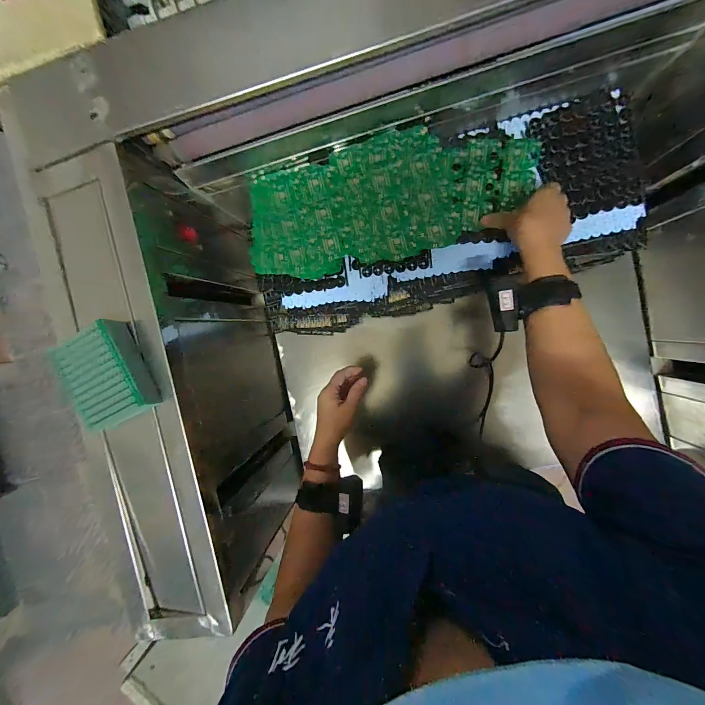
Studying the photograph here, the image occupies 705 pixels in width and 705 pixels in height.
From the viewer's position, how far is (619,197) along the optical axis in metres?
0.47

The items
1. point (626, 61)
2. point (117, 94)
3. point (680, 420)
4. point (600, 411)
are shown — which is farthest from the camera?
point (680, 420)

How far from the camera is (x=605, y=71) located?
17.67 inches

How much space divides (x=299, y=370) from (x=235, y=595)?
41.4 cm

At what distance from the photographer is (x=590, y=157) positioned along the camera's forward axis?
47.3 cm

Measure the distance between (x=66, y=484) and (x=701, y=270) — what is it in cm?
303.1

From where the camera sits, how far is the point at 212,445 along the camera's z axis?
0.45 m

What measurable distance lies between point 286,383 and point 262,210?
351 millimetres

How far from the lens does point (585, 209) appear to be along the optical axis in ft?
1.59

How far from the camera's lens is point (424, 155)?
1.455ft

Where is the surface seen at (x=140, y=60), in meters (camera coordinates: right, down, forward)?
(-0.255, -0.351, 0.384)

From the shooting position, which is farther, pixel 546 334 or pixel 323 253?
pixel 323 253

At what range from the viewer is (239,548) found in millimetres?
451

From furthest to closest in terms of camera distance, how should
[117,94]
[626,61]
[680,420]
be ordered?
[680,420] > [626,61] > [117,94]

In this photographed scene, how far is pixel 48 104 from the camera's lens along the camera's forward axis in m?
0.36

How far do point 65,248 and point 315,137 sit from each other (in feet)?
1.22

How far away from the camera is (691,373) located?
53.5 centimetres

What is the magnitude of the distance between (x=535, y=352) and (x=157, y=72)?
1.900 feet

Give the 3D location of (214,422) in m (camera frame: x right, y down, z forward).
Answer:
(-0.201, 0.102, 0.468)

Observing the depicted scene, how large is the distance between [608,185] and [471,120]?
226 millimetres

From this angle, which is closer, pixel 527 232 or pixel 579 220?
pixel 527 232

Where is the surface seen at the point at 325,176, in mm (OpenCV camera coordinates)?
(-40, -263, 478)

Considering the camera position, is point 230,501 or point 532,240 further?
point 230,501
